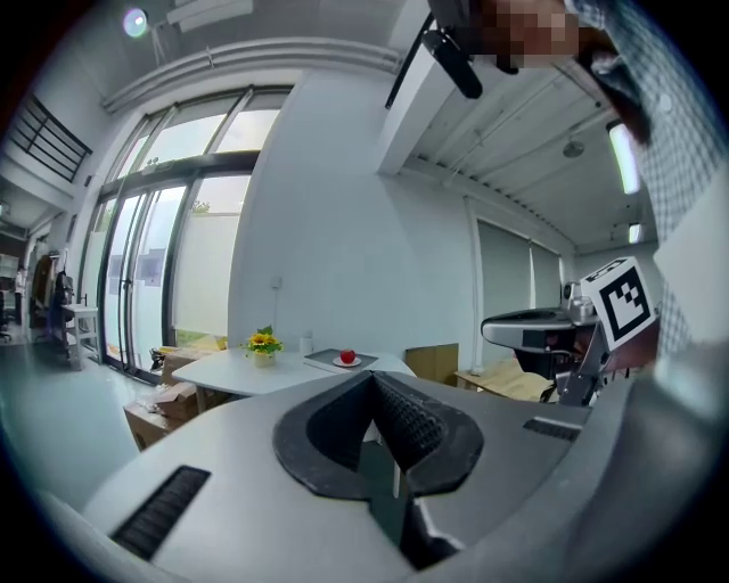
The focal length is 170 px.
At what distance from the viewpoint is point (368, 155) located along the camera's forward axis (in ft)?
4.861

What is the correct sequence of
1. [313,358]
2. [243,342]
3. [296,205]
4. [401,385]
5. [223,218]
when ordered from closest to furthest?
[401,385] < [313,358] < [243,342] < [296,205] < [223,218]

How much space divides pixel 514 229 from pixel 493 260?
812 mm

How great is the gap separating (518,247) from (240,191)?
3835 mm

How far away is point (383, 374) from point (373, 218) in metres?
1.498

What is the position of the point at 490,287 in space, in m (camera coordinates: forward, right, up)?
(1.866, 1.527, 0.021)

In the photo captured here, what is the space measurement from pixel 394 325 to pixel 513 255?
218.5 cm

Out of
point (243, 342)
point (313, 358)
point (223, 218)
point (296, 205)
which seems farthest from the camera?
point (223, 218)

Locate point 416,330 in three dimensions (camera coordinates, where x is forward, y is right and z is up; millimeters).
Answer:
(1445, 429, -364)

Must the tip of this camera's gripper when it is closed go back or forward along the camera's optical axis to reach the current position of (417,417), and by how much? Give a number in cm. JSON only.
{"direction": "back", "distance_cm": 4.5}

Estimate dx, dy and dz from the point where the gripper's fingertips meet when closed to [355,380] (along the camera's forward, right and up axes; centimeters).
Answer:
(-1.6, -1.5, -0.1)

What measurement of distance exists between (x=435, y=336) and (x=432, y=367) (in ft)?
0.929

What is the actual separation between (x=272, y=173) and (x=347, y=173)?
69.2 centimetres

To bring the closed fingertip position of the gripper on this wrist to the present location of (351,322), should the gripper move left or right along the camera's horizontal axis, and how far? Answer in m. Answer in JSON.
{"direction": "left", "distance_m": 0.132}

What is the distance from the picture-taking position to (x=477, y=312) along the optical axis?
63.23 inches

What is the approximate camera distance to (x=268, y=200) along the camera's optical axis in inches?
49.02

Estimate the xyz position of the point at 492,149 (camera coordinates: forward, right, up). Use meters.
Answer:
(1.186, 1.241, 1.385)

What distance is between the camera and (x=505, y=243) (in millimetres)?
2032

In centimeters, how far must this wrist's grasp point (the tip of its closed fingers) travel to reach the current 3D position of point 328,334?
124.4

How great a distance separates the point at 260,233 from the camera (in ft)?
3.991

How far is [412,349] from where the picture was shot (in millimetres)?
1400

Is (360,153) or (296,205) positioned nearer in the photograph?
(296,205)

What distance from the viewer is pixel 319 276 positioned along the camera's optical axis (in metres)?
1.301

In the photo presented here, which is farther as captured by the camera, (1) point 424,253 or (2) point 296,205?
(1) point 424,253

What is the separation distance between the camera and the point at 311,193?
4.369 feet

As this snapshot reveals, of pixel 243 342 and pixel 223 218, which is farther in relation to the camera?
pixel 223 218

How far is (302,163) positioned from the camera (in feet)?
4.361
